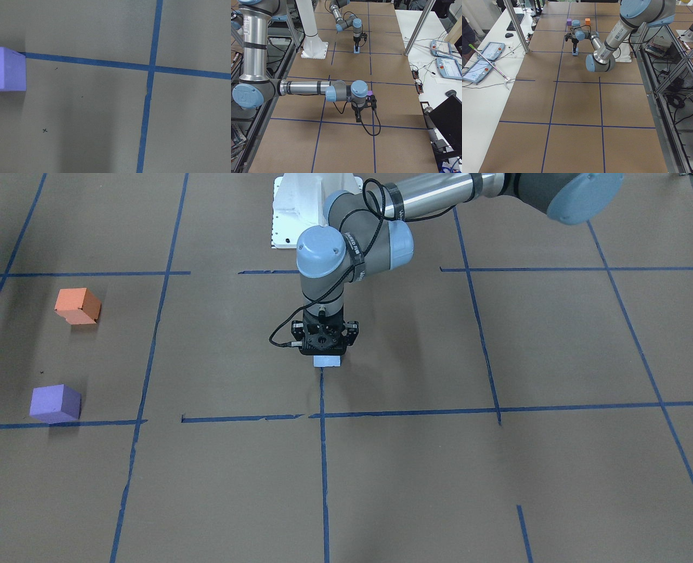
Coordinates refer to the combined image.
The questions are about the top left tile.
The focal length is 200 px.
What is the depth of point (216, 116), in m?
0.327
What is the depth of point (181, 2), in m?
0.331
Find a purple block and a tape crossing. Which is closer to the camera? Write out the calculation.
Purple block: pixel (4, 68), depth ≈ 28.0 cm
Tape crossing: pixel (150, 69), depth ≈ 33.2 cm
Compare the depths: 28.0 < 33.2
Answer: purple block
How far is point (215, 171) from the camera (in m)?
0.326
